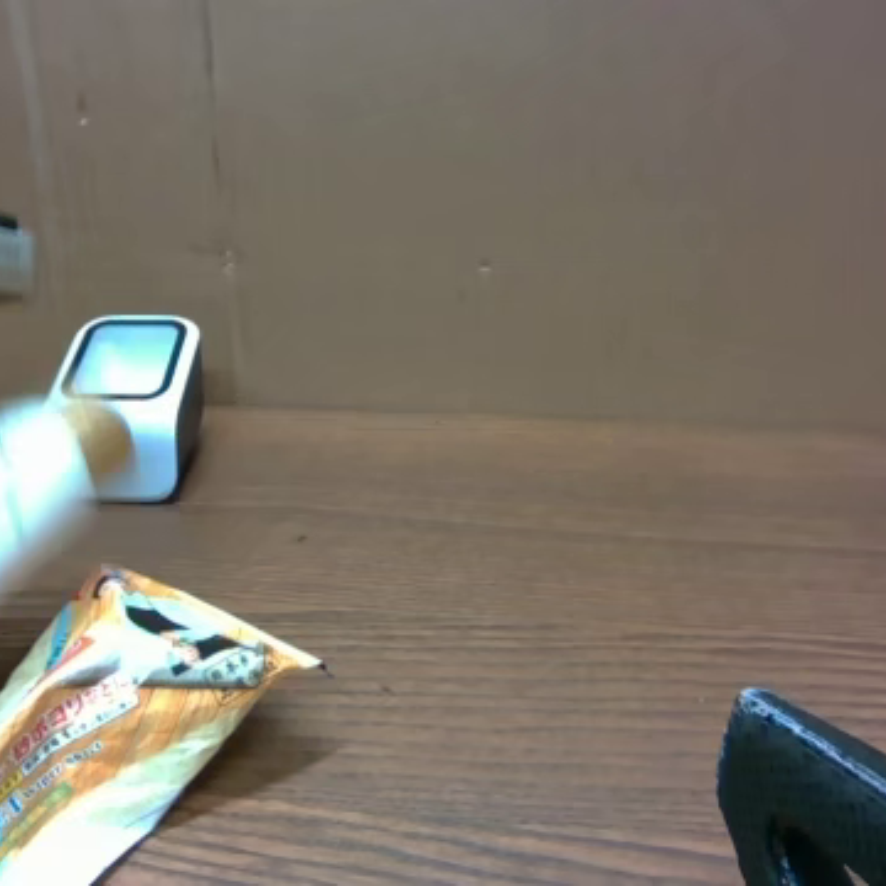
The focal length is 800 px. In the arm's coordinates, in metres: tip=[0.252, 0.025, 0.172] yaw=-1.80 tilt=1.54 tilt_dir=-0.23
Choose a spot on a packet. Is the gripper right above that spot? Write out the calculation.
Packet: at (143, 675)
Spot straight below the gripper: below the picture
Error right in the picture ~ -0.072 m
Error up in the picture ~ 0.157 m
Picture right, in the arm's axes = (cos(yaw), sin(yaw)) = (cos(-1.80), sin(-1.80)) = (-0.227, -0.974)
Picture up, in the arm's axes = (-sin(yaw), cos(yaw)) = (0.974, -0.227)
Move = error right * picture right + error up * picture up = -0.072 * (-0.227, -0.974) + 0.157 * (0.974, -0.227) = (0.169, 0.034) m
Target = tip + move = (0.252, 0.025) + (0.169, 0.034) = (0.421, 0.059) m
Distance to move = sqrt(0.169**2 + 0.034**2) = 0.172 m
Lined up (within 0.02 m)? 0.172 >= 0.02, so no
